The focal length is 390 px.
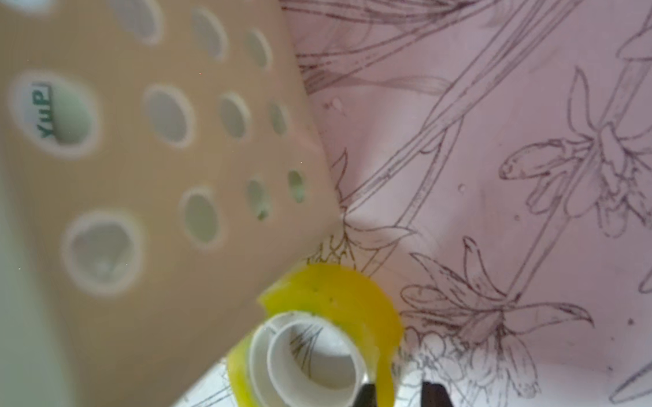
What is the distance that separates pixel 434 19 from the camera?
0.308ft

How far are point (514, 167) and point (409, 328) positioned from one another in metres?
0.052

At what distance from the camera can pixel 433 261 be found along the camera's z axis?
105 millimetres

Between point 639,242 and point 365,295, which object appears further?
point 365,295

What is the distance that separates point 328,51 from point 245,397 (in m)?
0.096

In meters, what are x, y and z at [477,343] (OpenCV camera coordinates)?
(0.042, 0.036, 0.104)

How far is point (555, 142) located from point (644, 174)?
0.022 metres

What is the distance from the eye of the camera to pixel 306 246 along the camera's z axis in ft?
0.294

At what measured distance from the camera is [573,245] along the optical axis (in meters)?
0.089

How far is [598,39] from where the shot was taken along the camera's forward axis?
7.9cm

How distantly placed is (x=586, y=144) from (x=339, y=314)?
0.074 metres

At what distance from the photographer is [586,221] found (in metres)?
0.086

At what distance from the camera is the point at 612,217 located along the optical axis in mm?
84

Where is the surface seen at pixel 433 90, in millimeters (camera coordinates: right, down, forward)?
(28, -27, 97)

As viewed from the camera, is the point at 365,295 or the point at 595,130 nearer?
the point at 595,130

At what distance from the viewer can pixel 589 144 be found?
0.083 meters

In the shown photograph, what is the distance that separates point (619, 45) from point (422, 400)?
3.49 inches

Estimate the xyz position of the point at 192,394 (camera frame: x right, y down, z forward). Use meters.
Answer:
(-0.045, 0.062, 0.151)

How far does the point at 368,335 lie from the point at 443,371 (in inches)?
1.02

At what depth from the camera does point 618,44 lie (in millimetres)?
77

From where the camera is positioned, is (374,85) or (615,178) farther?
(374,85)
